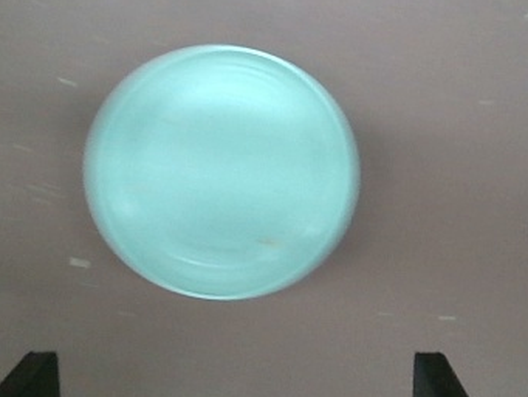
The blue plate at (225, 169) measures 20.9 cm across.
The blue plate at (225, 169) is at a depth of 47.3 cm.
